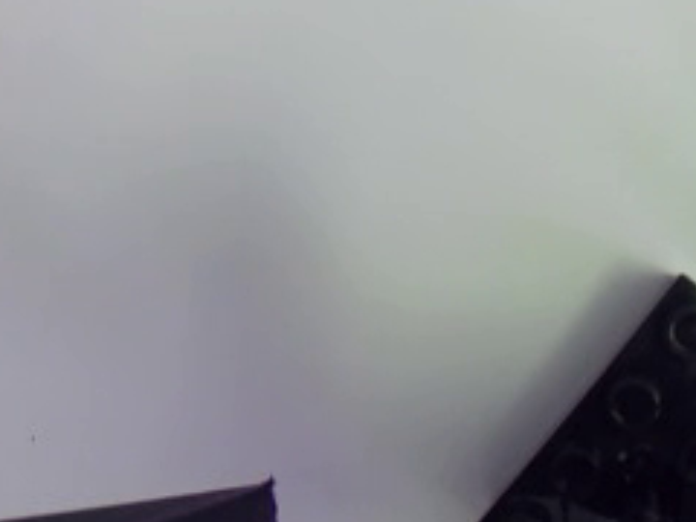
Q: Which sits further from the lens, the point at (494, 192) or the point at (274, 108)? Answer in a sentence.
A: Of the point at (274, 108) and the point at (494, 192), the one sitting further away is the point at (274, 108).
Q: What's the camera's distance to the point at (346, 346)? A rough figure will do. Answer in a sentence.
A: Measured from the camera, the point at (346, 346) is 0.15 metres away.
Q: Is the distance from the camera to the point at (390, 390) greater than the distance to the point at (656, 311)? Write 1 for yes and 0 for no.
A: 1
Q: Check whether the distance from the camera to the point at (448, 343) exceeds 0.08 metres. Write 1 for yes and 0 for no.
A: 1
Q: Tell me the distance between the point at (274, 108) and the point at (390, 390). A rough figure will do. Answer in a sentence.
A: The point at (274, 108) and the point at (390, 390) are 0.07 metres apart.
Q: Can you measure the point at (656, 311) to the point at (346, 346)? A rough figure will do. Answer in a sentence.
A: The real-world distance between the point at (656, 311) and the point at (346, 346) is approximately 0.07 metres.
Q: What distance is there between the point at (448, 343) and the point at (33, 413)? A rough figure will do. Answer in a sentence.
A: Between the point at (448, 343) and the point at (33, 413), the distance is 0.14 metres.
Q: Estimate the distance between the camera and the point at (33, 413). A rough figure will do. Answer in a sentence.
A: The camera sees the point at (33, 413) at a depth of 0.20 metres.
